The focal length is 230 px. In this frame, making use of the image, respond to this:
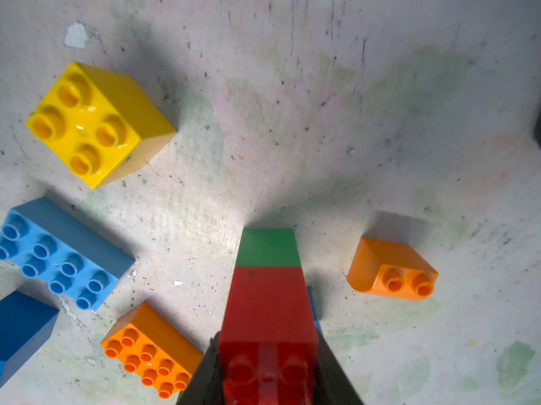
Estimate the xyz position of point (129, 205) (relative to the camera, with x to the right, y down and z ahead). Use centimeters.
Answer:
(-8.6, 0.2, 13.7)

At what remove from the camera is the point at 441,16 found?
111 millimetres

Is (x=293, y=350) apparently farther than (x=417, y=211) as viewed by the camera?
No

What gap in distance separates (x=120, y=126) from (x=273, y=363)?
3.79 inches

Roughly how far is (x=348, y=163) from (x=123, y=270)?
5.82 inches

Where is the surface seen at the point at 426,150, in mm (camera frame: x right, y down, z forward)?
(86, -27, 130)

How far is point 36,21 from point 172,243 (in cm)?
12.2

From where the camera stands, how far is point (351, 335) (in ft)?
0.563

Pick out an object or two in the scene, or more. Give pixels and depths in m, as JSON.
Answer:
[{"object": "red brick", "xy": [267, 315], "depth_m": 0.078}, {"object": "green brick", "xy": [267, 248], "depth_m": 0.119}]

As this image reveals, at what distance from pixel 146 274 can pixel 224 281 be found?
5.4 cm

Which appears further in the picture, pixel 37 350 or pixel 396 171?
pixel 37 350

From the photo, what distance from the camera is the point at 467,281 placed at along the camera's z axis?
15.8 cm

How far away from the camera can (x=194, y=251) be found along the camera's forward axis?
147 mm

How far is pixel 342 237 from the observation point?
0.479 ft

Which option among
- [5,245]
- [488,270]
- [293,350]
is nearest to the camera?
[293,350]

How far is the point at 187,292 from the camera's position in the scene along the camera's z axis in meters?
0.157

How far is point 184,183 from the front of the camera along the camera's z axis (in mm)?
133

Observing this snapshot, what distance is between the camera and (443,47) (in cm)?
11.5
